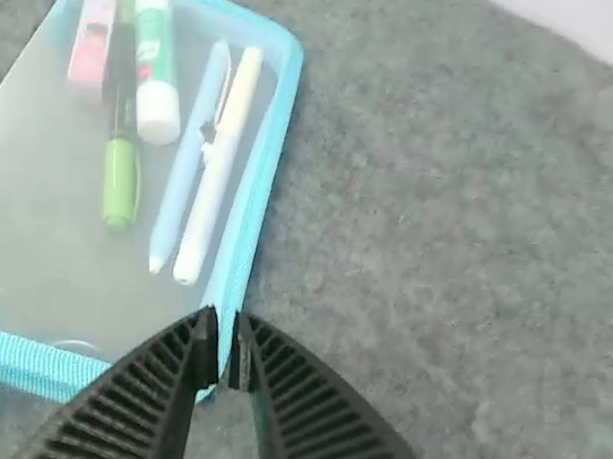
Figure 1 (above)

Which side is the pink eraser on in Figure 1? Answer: Left.
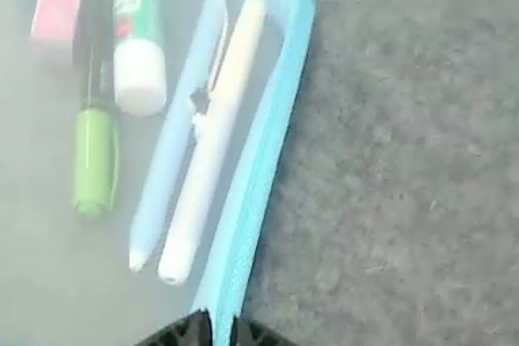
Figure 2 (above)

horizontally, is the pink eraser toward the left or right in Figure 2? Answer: Left.
